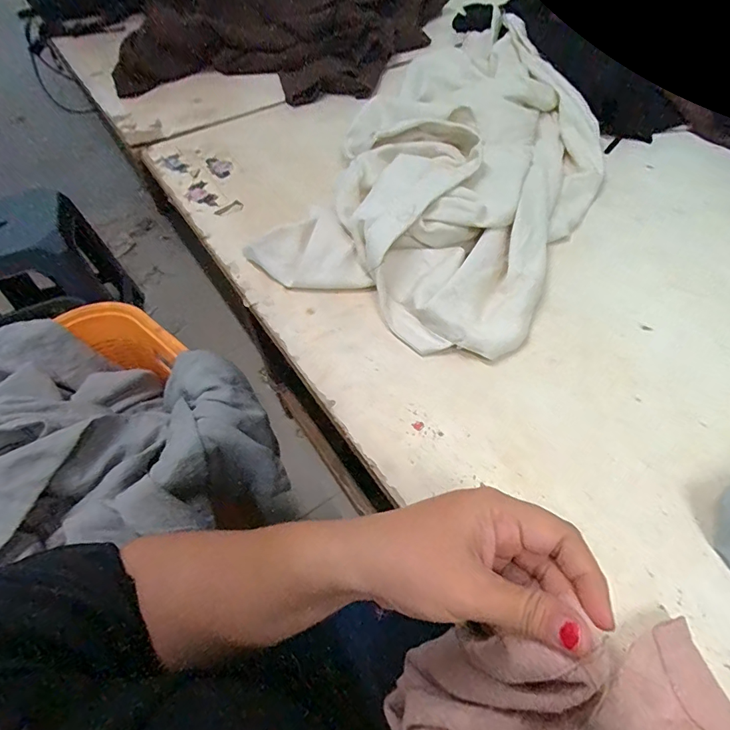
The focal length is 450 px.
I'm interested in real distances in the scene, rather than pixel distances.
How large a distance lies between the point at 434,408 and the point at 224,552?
0.203m

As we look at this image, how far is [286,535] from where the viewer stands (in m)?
0.257

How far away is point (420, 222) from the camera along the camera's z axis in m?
0.453

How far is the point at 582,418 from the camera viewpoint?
0.376 meters

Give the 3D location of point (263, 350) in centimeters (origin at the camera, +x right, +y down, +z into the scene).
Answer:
(-25.7, -3.8, 113.7)

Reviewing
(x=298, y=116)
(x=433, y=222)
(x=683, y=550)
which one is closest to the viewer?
(x=683, y=550)

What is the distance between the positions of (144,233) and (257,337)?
0.903 metres

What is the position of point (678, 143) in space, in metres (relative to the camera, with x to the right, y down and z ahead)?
(0.446, -0.316, 0.631)

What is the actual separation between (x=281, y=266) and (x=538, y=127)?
1.359 ft

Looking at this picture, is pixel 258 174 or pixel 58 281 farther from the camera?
pixel 58 281

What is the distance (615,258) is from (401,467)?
342mm

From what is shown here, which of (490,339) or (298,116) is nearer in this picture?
(490,339)

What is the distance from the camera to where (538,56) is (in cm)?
69.0

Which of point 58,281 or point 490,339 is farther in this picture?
point 58,281

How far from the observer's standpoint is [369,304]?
1.541 feet

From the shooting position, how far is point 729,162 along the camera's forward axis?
59.7 centimetres

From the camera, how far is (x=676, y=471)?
0.344 m

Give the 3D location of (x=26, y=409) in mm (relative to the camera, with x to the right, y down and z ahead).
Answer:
(-430, 57, 570)

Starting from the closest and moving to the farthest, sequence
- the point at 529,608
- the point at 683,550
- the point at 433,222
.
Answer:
the point at 529,608 < the point at 683,550 < the point at 433,222

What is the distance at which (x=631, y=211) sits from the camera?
542 mm

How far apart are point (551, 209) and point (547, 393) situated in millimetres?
247

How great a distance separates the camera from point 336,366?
0.430m

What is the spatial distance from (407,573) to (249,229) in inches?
18.49
